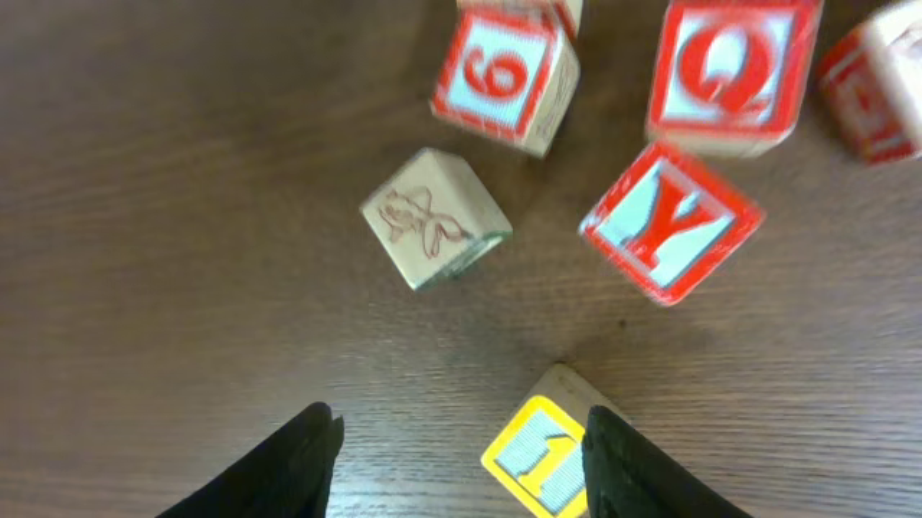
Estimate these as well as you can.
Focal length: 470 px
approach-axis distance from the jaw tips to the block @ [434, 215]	6 cm.
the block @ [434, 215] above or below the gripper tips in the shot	Above.
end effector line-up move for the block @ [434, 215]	Left by 1 cm, then up by 2 cm.
